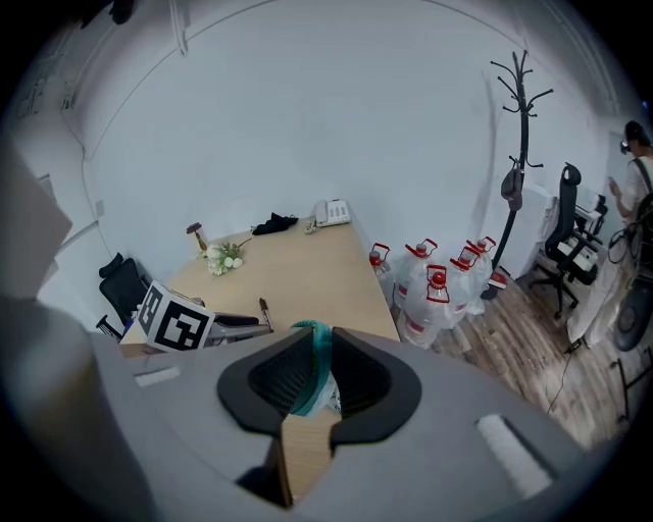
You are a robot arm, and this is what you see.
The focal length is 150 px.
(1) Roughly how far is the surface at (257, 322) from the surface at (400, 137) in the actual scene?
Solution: 991 mm.
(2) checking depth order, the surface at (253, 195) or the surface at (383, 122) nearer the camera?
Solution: The surface at (383, 122).
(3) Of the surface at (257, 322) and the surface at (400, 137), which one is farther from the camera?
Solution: The surface at (400, 137).
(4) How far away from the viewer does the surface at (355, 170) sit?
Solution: 751 mm.
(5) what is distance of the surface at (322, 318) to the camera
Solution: 323 mm.
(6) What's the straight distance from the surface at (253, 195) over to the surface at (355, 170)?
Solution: 585 mm.
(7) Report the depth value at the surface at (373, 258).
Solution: 873 mm.
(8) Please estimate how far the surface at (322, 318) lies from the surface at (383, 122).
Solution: 913 mm.
